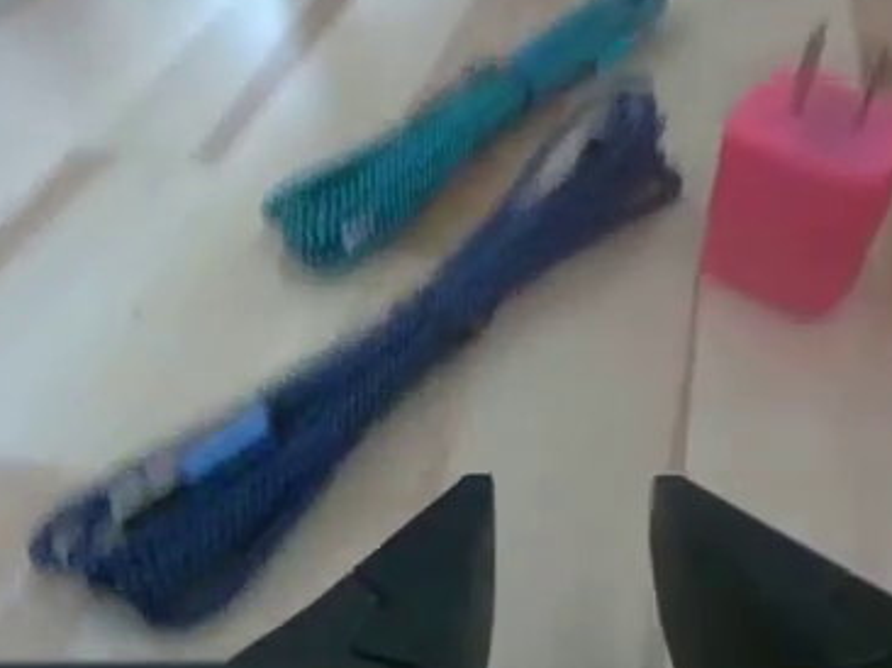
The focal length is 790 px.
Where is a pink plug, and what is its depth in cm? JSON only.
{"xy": [807, 188], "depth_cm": 15.8}
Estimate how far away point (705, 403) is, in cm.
16.1
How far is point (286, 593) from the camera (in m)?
0.13
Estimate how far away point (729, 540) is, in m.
0.08
